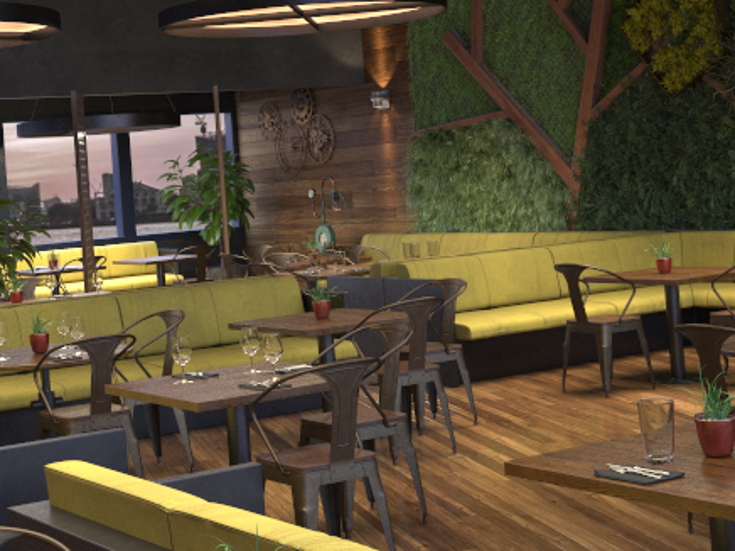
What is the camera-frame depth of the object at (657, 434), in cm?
427.5
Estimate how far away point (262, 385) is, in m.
6.42
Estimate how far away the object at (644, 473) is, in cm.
414.8
